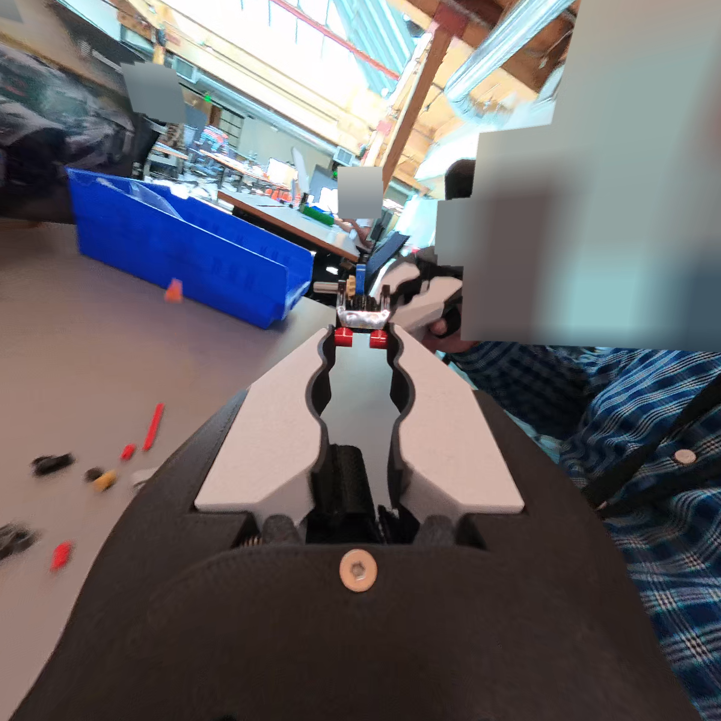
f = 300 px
### Quick one: depth of the grey worktop seen at (97,370)?
10.0 in

### Tell me how far into the scene point (404,242) sits, measured from the camera.
79.9 in

### Answer this for the image: point (440,5) closer to the camera than point (680,629)?
no

